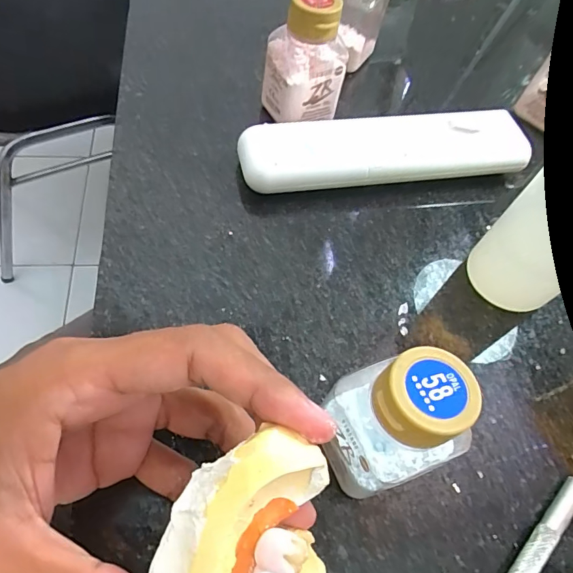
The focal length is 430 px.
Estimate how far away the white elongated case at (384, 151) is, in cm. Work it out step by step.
Edge pixels: (238, 160), (526, 138)
Physical size ≈ 18.1 cm
Size in pixels = √((526 − 238)² + (160 − 138)²) = 289 px
Depth = focal length × physical size / size in pixels = 430 × 18.1 / 289 = 26.9 cm
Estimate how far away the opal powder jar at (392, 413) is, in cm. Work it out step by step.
Edge pixels: (323, 451), (479, 385)
Physical size ≈ 6.4 cm
Size in pixels = √((479 − 323)² + (451 − 385)²) = 169 px
Depth = focal length × physical size / size in pixels = 430 × 6.4 / 169 = 16.3 cm
